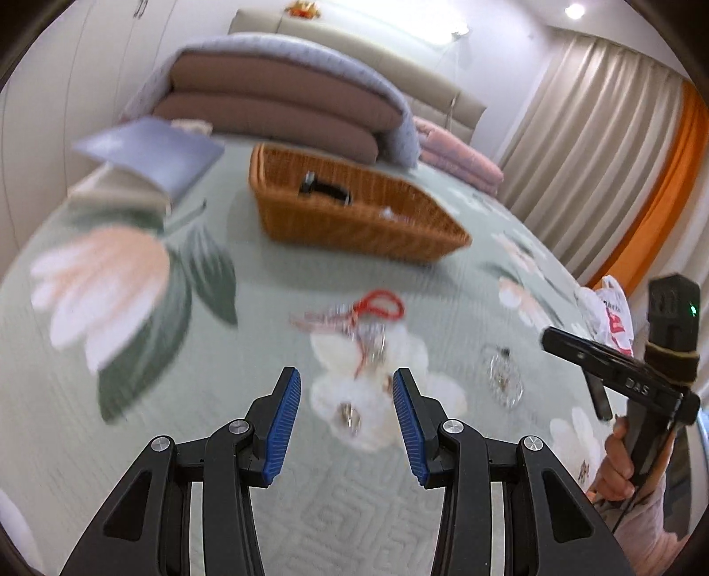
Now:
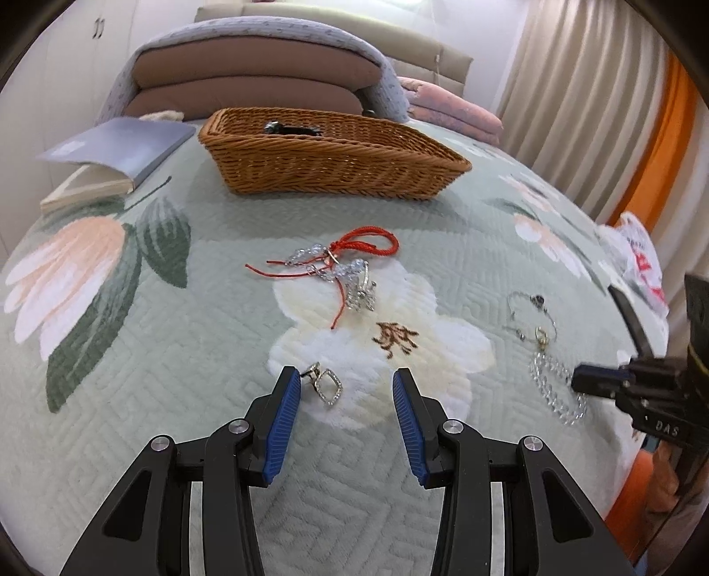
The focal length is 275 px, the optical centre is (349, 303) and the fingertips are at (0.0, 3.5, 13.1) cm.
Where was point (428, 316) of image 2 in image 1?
[421, 371]
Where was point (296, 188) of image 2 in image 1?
[323, 242]
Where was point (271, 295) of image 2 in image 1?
[309, 345]
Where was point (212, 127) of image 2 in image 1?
[261, 173]
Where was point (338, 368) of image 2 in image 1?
[358, 408]
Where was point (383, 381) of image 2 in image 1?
[389, 420]
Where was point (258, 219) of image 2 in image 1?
[292, 269]
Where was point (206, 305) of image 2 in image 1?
[256, 347]
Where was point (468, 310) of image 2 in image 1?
[451, 368]
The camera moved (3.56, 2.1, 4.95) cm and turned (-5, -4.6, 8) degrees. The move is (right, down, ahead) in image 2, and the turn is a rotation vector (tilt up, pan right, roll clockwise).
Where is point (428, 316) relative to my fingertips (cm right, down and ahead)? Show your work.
Match in image 1: (421, 371)
Lens distortion: too large to triangulate
Depth ≈ 17.5 cm
Right of the camera ≈ 5.2 cm
Down from the camera ≈ 0.9 cm
Offset = (right, down, depth) - fingertips = (5.2, 0.9, 17.5) - (0.0, 3.5, 13.1) = (5.2, -2.6, 4.4) cm
Between the fingers? no
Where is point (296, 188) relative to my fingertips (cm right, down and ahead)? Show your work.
Match in image 1: (323, 242)
Lens distortion: too large to triangulate
Depth ≈ 24.1 cm
Right of the camera ≈ -5.0 cm
Down from the camera ≈ -10.9 cm
Offset = (right, down, depth) - fingertips = (-5.0, -10.9, 24.1) - (0.0, 3.5, 13.1) = (-5.0, -14.4, 11.0) cm
Between the fingers? no
